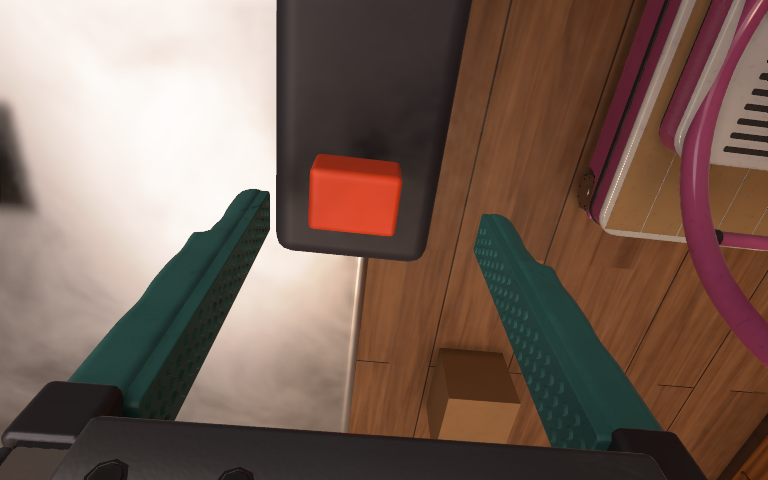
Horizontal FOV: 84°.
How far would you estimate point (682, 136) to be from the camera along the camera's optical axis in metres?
0.861

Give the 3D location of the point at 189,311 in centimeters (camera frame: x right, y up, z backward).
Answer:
(-4.3, -1.6, -9.6)

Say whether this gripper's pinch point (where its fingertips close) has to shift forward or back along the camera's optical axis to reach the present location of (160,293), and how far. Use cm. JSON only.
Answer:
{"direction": "back", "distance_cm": 6.9}

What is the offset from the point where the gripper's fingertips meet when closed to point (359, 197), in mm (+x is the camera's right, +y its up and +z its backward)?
(-5, 7, 28)

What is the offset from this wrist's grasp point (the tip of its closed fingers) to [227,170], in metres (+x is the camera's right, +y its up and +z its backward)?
(-0.073, 0.027, -0.042)

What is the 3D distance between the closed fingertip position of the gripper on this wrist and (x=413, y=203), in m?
0.023

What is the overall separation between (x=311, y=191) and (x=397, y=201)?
0.028 meters

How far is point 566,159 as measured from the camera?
1.159 metres

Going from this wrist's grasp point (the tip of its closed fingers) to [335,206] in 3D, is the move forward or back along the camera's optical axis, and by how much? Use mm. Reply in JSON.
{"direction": "back", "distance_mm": 26}

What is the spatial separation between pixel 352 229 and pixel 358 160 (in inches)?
0.95

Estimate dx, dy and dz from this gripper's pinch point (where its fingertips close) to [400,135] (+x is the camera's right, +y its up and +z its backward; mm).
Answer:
(10, 34, -1)

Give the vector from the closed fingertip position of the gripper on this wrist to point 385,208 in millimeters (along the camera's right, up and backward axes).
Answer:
(4, 3, 26)

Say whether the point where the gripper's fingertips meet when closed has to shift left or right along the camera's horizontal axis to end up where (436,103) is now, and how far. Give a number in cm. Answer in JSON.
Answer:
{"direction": "right", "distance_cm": 2.3}

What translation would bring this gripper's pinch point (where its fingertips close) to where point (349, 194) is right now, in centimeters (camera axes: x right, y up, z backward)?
(-0.8, 0.8, 2.8)

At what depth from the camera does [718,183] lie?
99.2 cm

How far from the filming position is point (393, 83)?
0.160m

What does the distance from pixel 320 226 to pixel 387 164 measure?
0.103 feet

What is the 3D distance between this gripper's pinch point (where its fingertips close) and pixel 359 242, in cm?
2.6

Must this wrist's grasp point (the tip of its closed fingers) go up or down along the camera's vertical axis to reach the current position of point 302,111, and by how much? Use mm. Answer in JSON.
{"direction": "up", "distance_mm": 42}

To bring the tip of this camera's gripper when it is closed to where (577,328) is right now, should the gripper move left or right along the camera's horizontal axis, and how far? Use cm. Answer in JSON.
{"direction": "right", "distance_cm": 5.1}
